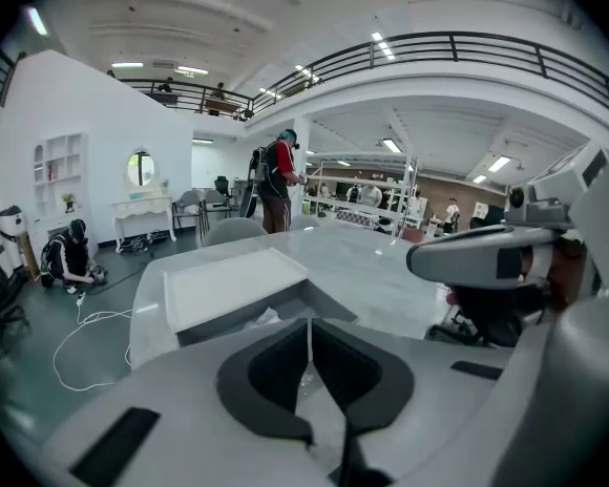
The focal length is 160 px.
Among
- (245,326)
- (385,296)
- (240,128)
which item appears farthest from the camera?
(240,128)

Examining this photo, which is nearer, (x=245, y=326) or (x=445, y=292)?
(x=245, y=326)

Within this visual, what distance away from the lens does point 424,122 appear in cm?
223.2

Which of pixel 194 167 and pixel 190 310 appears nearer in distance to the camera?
pixel 190 310

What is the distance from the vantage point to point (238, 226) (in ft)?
2.345

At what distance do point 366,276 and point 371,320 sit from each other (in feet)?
0.602

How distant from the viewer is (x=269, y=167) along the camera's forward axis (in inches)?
61.73

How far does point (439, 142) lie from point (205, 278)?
5.020m

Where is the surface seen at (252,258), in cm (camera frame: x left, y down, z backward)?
(11.7, 3.4, -34.6)

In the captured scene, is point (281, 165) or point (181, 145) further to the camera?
point (181, 145)

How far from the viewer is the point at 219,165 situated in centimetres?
474.4

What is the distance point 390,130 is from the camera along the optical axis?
3.064m

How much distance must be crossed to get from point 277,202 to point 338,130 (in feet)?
11.749

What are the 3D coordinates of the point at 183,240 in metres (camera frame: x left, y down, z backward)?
(2.017, -0.043, -2.278)

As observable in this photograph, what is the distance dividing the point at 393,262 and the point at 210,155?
593.3 cm

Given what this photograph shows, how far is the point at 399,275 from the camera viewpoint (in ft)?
1.545

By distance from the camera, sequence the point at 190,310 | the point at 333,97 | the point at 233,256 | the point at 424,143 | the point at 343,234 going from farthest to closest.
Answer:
the point at 424,143 → the point at 333,97 → the point at 343,234 → the point at 233,256 → the point at 190,310

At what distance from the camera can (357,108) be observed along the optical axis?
2.027 metres

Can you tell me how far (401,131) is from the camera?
280.8cm

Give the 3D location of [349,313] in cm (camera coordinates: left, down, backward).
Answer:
(-7.2, 11.4, -24.1)

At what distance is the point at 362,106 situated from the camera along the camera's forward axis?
1.924 meters

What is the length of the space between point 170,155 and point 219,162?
3003 mm

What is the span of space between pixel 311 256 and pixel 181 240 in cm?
268.9
